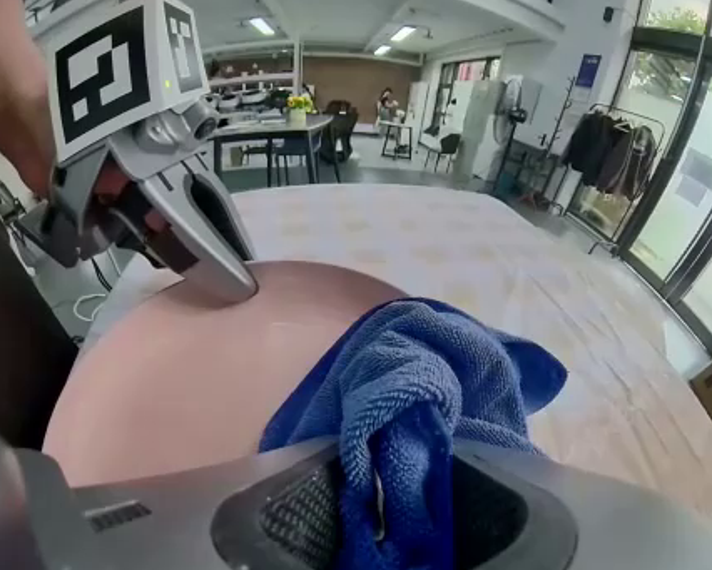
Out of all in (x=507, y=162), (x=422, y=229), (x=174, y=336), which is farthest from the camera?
(x=507, y=162)

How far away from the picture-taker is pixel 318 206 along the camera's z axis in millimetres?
360

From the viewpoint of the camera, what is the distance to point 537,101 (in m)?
2.574

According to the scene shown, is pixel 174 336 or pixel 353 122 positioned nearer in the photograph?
pixel 174 336

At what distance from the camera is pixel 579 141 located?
1938 millimetres

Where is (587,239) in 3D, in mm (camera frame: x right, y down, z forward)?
(2632, -611, 2204)

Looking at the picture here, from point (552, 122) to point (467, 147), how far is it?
1.567 m

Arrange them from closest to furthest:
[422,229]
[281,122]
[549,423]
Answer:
1. [549,423]
2. [422,229]
3. [281,122]

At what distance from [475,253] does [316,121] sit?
1622 millimetres

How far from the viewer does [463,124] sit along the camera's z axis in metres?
3.886

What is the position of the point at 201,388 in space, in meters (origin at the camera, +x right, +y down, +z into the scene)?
(-0.104, 0.065, 0.148)

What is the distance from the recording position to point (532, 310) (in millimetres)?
214

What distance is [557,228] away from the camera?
2321 millimetres

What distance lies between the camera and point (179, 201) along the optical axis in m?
0.136

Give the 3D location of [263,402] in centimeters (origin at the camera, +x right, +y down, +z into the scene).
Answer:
(-5.9, 7.0, 14.3)

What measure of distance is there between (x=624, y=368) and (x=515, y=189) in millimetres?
3778

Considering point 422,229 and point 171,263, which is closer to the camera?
point 171,263

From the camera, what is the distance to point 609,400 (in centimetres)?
13.3

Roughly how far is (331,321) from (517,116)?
3174 mm

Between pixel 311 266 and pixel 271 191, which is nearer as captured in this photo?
pixel 311 266

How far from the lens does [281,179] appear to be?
2774mm

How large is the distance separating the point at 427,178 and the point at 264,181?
210.5 cm

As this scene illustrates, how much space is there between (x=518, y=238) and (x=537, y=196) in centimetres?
341.4
